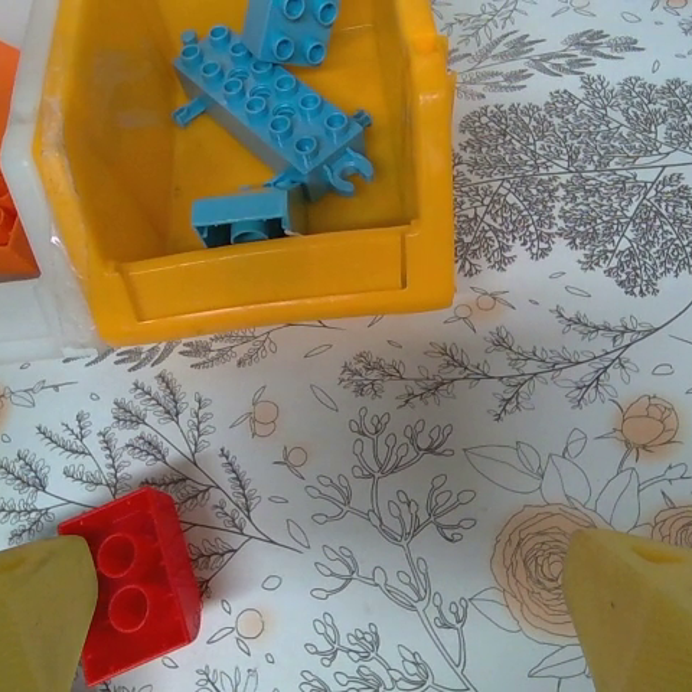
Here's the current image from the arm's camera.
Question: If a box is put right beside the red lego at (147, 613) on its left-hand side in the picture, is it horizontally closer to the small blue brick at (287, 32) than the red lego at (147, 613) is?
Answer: no

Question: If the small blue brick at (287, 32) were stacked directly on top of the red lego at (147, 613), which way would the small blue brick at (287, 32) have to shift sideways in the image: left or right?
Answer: left

